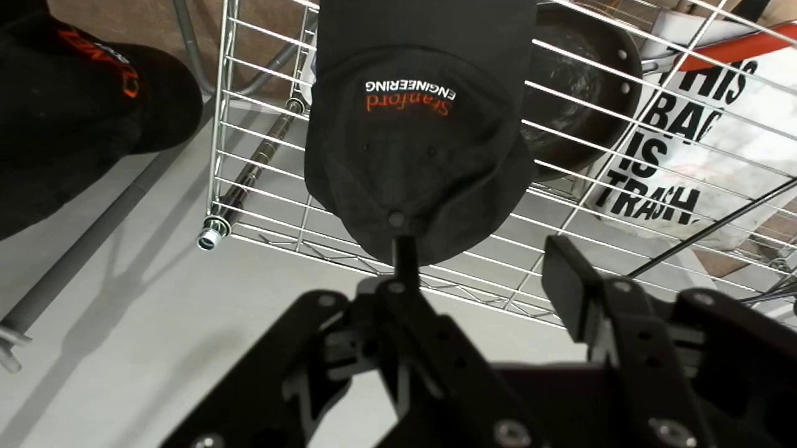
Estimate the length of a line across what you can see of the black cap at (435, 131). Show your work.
Real size ≈ 16.6 cm
Endpoints: (308, 131), (519, 132)
Size in pixels = sqrt((519 - 308)^2 + (132 - 131)^2) = 211 px
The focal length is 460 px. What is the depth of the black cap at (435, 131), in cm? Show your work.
Distance from the camera = focal length * real size / size in pixels = 460 * 16.6 / 211 = 36.2 cm
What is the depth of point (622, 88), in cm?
63.8
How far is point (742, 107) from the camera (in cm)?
61.3
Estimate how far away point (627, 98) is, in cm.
63.4
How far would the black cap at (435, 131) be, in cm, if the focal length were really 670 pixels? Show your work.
Distance from the camera = focal length * real size / size in pixels = 670 * 16.6 / 211 = 52.7 cm
